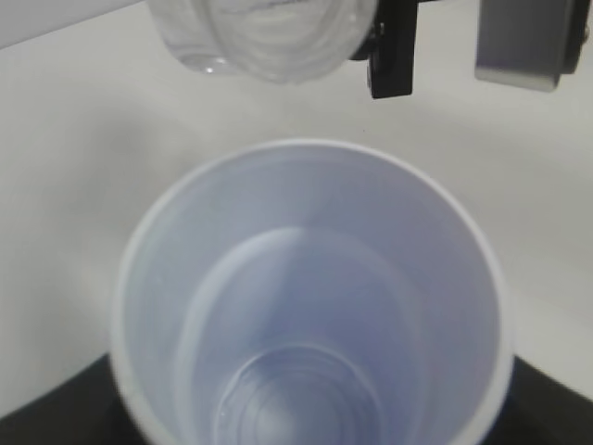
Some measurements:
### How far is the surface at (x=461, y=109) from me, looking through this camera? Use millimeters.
It's 390 millimeters away.

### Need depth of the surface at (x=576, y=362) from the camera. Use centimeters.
Looks like 23.7 centimeters.

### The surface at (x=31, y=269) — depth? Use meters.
About 0.260 meters.

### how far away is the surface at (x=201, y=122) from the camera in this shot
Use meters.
Maybe 0.361 meters.

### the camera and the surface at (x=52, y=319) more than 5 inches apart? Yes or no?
Yes

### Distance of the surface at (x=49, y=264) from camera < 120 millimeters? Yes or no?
No

